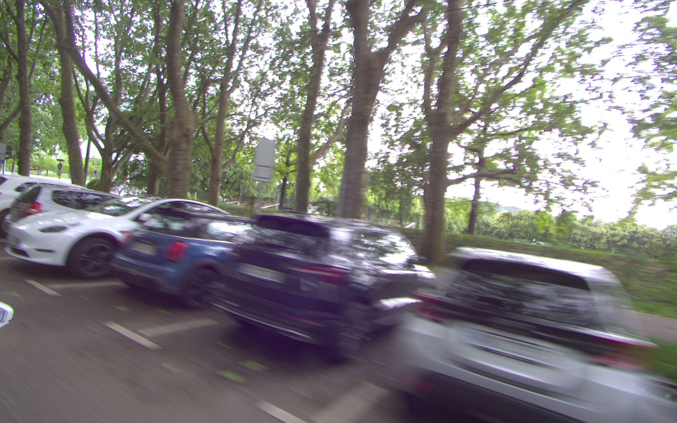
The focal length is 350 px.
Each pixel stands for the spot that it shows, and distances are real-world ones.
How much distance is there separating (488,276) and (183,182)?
1130 centimetres

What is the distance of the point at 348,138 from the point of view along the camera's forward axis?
816 centimetres

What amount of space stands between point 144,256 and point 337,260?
3251 millimetres

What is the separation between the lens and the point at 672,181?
843 inches

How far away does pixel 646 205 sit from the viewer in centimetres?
1966

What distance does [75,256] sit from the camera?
5757 millimetres

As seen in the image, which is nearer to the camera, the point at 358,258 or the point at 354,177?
the point at 358,258

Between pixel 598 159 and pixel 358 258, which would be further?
pixel 598 159

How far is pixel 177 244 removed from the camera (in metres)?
5.02

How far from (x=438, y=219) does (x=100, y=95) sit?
43.7ft

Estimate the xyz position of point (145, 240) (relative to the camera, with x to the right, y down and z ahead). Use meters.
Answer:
(-2.92, 0.28, 5.23)

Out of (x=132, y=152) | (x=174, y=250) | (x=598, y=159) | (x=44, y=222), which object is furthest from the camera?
(x=132, y=152)

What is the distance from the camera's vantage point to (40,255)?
558 centimetres

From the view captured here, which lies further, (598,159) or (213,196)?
(213,196)

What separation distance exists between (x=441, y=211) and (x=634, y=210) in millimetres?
14257

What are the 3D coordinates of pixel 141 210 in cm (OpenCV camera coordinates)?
(-386, -20, 675)

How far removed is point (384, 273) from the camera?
14.9ft

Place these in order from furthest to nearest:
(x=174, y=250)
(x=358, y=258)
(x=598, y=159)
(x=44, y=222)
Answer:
(x=598, y=159) > (x=44, y=222) > (x=174, y=250) > (x=358, y=258)

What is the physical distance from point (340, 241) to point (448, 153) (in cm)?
1172

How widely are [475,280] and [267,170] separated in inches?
322

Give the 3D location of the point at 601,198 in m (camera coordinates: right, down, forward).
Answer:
(15.72, -1.27, 20.96)

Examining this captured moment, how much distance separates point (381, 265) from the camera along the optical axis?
4345 millimetres

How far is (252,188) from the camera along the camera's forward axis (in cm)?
4316
